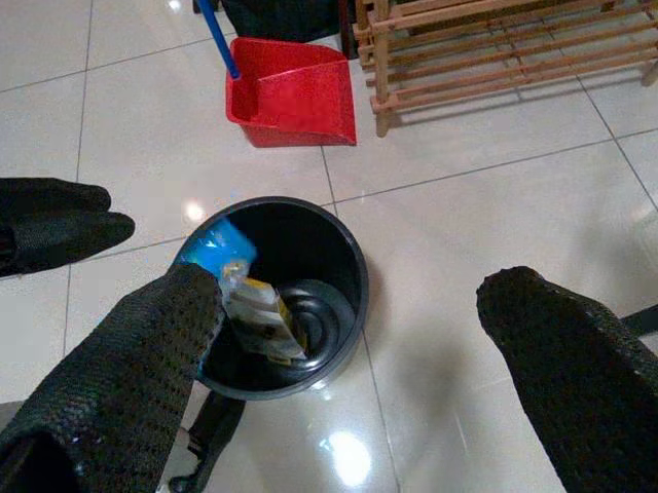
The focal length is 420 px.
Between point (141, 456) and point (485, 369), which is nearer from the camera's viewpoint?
point (141, 456)

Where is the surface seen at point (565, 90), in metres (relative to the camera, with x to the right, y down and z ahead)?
(0.457, -0.294, 0.788)

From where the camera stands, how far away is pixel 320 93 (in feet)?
2.823

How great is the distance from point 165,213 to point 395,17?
54.2cm

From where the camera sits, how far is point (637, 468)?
0.060m

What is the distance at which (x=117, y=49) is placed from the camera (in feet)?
3.315

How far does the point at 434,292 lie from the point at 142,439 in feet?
2.140

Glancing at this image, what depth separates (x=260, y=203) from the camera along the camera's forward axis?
1.708ft

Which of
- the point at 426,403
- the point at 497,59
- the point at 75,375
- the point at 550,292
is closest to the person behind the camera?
the point at 75,375

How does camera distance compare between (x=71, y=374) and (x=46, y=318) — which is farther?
(x=46, y=318)

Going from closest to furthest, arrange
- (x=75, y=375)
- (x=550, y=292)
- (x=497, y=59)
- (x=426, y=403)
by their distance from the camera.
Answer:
1. (x=75, y=375)
2. (x=550, y=292)
3. (x=426, y=403)
4. (x=497, y=59)

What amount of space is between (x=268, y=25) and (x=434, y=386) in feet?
2.644

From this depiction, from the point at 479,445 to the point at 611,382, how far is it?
0.617 meters

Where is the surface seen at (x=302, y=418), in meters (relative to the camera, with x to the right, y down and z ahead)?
(-0.038, 0.267, 0.636)

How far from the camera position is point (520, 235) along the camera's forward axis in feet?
2.300

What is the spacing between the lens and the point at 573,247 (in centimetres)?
68.1

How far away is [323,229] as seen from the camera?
0.525 m

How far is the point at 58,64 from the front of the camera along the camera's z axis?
1021mm

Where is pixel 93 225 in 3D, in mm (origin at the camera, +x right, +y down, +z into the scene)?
(-110, -9, 195)

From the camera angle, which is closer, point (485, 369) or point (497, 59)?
point (485, 369)

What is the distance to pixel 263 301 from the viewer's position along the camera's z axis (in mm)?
532

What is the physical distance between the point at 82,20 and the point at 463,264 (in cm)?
112.1

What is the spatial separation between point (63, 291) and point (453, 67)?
33.89 inches
